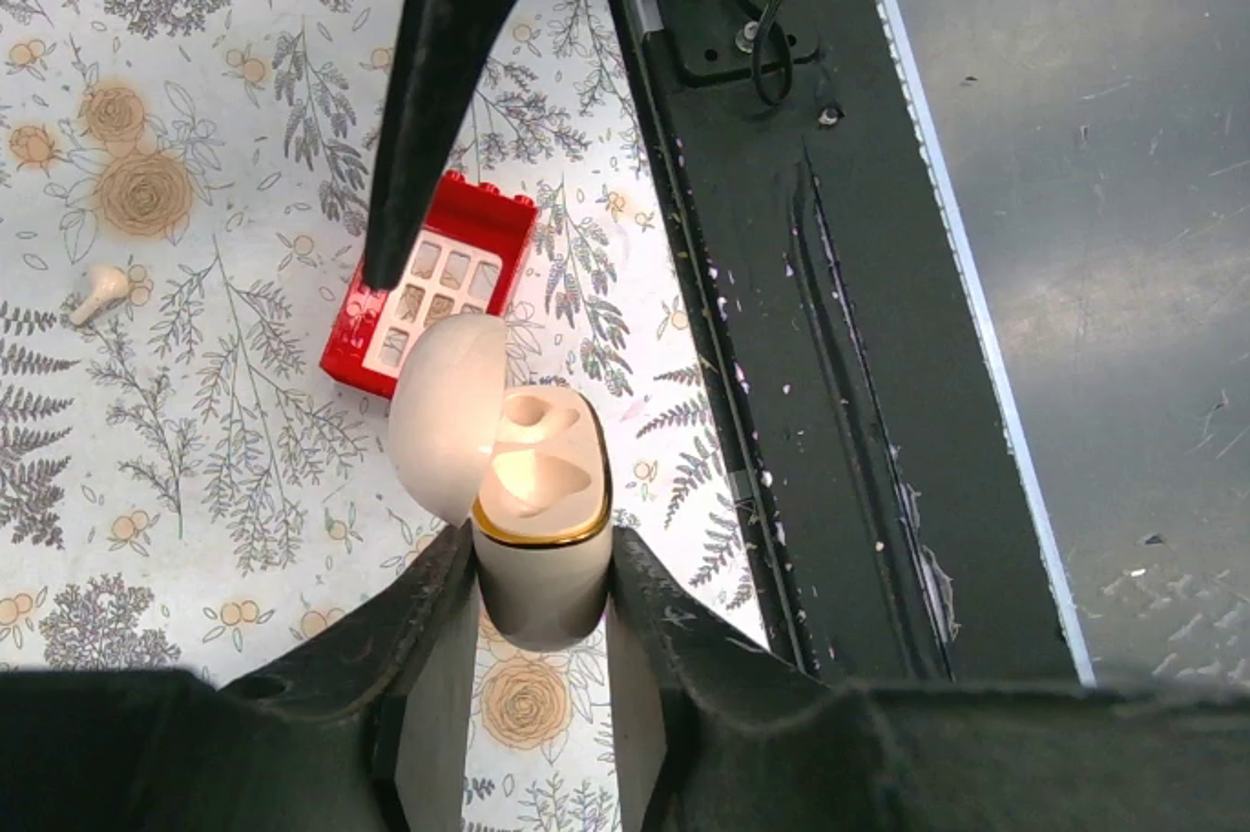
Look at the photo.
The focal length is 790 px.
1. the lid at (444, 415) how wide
1.7 centimetres
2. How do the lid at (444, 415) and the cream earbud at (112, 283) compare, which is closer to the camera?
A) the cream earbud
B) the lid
B) the lid
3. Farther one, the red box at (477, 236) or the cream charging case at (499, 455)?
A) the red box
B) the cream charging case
A) the red box
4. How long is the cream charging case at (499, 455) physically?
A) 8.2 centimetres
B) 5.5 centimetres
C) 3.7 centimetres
B) 5.5 centimetres
